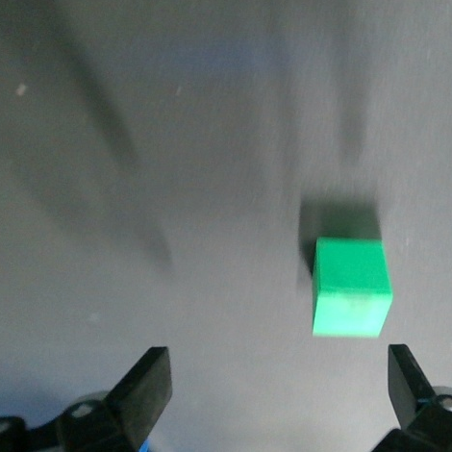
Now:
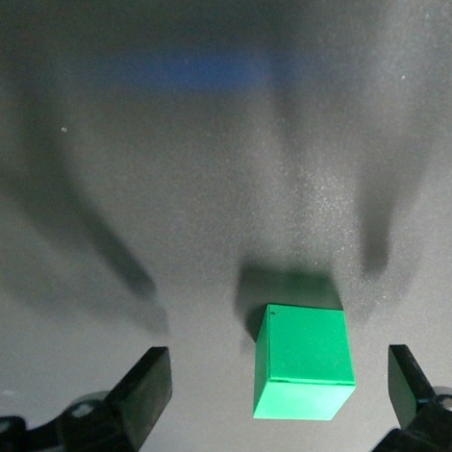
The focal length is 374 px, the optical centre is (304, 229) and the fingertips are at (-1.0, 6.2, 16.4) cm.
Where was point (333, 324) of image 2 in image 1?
[372, 255]
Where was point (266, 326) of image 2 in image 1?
[317, 258]
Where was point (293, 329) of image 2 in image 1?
[339, 260]
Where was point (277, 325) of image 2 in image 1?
[325, 257]
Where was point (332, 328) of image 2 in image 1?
[371, 254]
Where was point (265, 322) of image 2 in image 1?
[317, 251]
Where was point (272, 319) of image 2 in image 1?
[321, 252]
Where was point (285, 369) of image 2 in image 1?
[333, 290]
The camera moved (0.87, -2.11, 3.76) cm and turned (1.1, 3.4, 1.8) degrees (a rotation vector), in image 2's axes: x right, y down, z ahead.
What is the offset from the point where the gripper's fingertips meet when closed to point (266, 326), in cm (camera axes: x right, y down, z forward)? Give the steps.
In image 1: (317, 258)
Lens distortion: small
Corrected for the turn = (317, 258) rotated by (-1.1, -3.4, -1.8) degrees = (296, 265)
Parallax in y = 265 - 326 = -61 px
Pixels from centre = 265 - 229 = 36 px
Depth = (focal length * move down - pixels from centre * move ahead) / parallax = (374 * (-2.11) - 36 * 3.76) / (-61) = (-789.14 - 135.36) / (-61) = -924.5 / (-61) = 15.2 cm
Right of the camera = (x - centre x) * depth / focal length = (266 - 304) * 15.2 / 374 = -1.5 cm
Down from the camera = (y - centre y) * depth / focal length = (326 - 229) * 15.2 / 374 = 3.9 cm
Offset = (right, down, depth) - fingertips = (-1.5, 3.9, 15.2) - (-1.0, 6.2, 16.4) = (-0.5, -2.3, -1.2) cm
Between the fingers? no
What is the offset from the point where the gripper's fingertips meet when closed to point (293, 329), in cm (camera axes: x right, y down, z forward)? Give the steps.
In image 1: (339, 260)
Lens distortion: small
Corrected for the turn = (339, 260) rotated by (-1.1, -3.4, -1.8) degrees = (318, 266)
Parallax in y = 266 - 329 = -63 px
Pixels from centre = 266 - 229 = 37 px
Depth = (focal length * move down - pixels from centre * move ahead) / parallax = (374 * (-2.11) - 37 * 3.76) / (-63) = (-789.14 - 139.12) / (-63) = -928.26 / (-63) = 14.7 cm
Right of the camera = (x - centre x) * depth / focal length = (293 - 304) * 14.7 / 374 = -0.4 cm
Down from the camera = (y - centre y) * depth / focal length = (329 - 229) * 14.7 / 374 = 3.9 cm
Offset = (right, down, depth) - fingertips = (-0.4, 3.9, 14.7) - (-1.0, 6.2, 16.4) = (0.6, -2.3, -1.7) cm
Between the fingers? no
